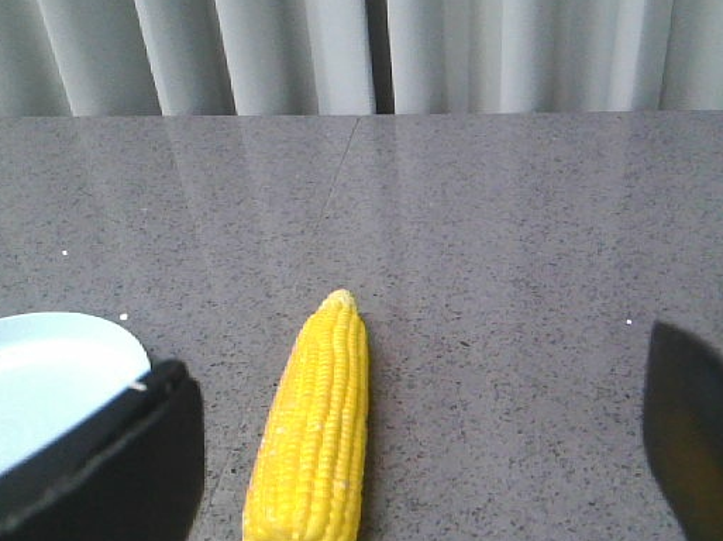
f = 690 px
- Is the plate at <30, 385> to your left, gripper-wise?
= yes
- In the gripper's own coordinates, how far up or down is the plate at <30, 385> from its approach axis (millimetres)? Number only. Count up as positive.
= -171
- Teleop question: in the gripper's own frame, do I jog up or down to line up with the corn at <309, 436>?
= down
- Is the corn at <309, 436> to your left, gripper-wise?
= yes
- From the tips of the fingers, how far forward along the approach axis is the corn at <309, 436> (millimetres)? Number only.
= 166
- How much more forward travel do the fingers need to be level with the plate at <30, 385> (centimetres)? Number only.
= 25.6
